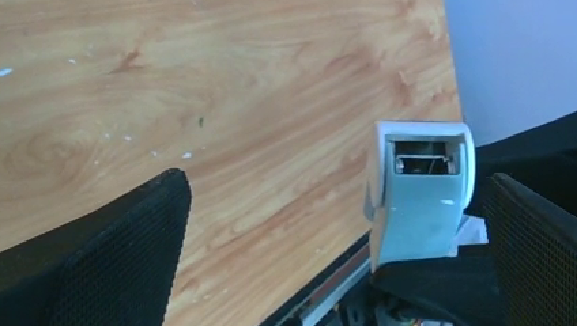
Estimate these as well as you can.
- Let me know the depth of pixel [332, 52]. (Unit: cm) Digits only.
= 52.5
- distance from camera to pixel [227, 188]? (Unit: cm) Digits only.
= 41.7
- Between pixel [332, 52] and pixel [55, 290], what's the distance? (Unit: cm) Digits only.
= 46.1
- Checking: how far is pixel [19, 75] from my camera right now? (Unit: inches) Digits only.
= 11.8
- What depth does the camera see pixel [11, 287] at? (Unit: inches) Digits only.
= 3.1
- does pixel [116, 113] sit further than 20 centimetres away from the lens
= Yep
